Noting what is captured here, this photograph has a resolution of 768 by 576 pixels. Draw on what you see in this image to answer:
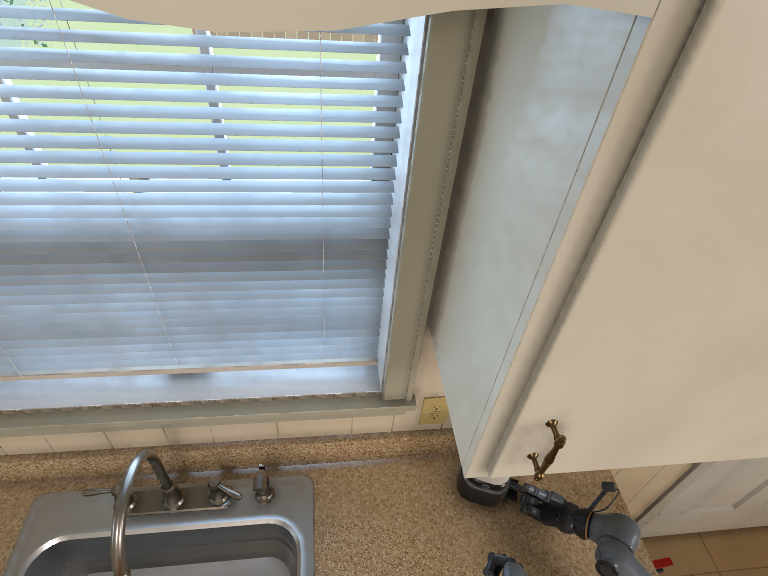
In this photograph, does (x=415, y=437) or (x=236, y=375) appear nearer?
(x=236, y=375)

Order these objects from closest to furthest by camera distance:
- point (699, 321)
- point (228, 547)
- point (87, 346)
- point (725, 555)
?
point (699, 321), point (87, 346), point (228, 547), point (725, 555)

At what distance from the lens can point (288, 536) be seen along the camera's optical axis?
3.765 ft

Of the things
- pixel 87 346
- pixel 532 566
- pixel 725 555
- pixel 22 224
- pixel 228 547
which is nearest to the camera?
pixel 22 224

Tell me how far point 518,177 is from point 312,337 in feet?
2.05

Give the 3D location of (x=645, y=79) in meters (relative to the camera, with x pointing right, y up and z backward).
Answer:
(0.181, 0.145, -0.339)

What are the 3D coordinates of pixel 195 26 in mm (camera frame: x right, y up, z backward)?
(-110, 153, -287)

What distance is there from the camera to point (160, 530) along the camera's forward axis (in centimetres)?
110.7

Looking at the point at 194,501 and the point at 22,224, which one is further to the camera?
the point at 194,501

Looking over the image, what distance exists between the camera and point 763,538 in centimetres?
210.5

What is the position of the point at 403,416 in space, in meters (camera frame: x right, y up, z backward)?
(0.048, -0.313, -1.194)

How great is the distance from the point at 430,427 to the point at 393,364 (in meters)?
0.32

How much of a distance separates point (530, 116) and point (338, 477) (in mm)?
1010

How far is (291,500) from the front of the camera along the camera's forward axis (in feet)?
3.85

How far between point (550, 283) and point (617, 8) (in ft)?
0.78

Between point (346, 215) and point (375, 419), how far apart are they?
57.5cm

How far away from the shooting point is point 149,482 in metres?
1.18

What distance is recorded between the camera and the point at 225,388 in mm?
1084

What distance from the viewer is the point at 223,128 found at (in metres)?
0.71

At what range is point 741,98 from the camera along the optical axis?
13.40 inches

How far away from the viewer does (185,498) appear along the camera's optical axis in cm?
114.1

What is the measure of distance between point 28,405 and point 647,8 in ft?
4.02
